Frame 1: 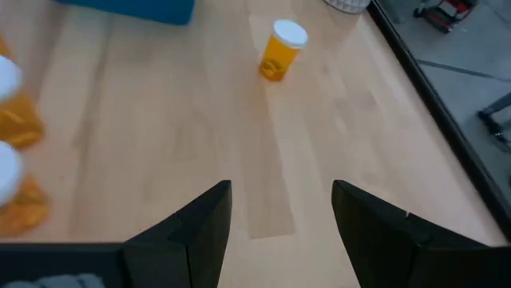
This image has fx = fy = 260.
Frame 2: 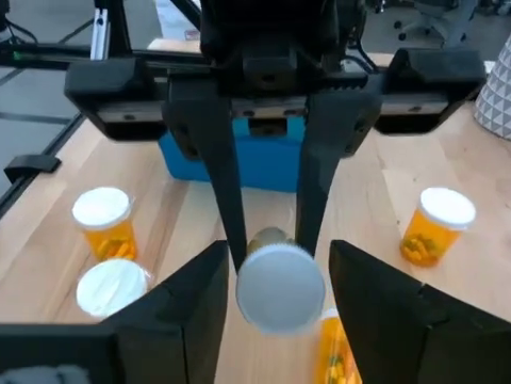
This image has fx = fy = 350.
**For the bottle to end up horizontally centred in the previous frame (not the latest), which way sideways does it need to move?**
right

